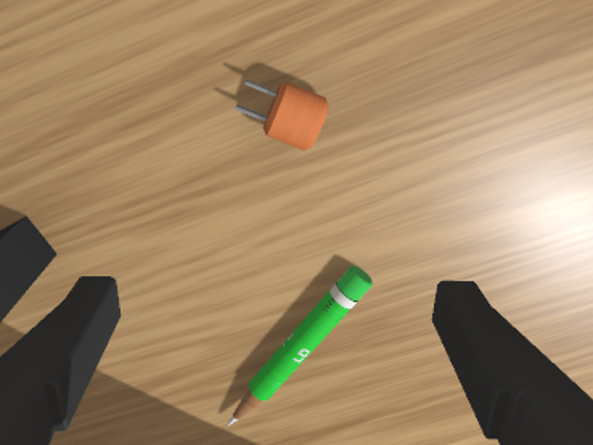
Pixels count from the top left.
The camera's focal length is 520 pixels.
how far away is the spot at pixel x=174, y=378 from the camera in this shot
(in inches) Number only.
=> 12.9
Next, the distance between the marker located at x=304, y=339 and the charger located at x=291, y=114. (in inches) Number only.
=> 5.2
Which object has the greater depth, the charger located at x=291, y=114 or the spot at pixel x=161, y=322?
=> spot at pixel x=161, y=322
How long would a straight line from the spot at pixel x=245, y=418 to the spot at pixel x=174, y=378 be? (in inches) Number only.
=> 2.2
Which one is closer to the lens, the spot at pixel x=192, y=370 or the spot at pixel x=97, y=206, in this image?
=> spot at pixel x=97, y=206
Depth check: which is nearer the camera, the spot at pixel x=245, y=418 or the spot at pixel x=42, y=289?
=> spot at pixel x=42, y=289
